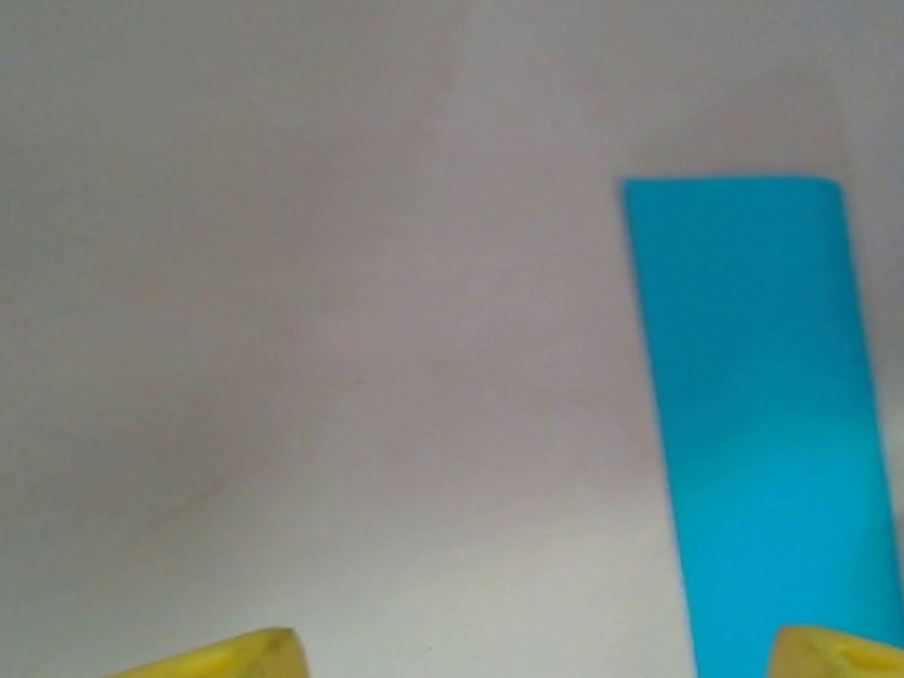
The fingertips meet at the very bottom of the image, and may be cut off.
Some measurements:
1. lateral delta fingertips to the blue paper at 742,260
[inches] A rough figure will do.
right: 3 inches
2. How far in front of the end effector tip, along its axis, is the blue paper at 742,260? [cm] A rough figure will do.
about 16 centimeters
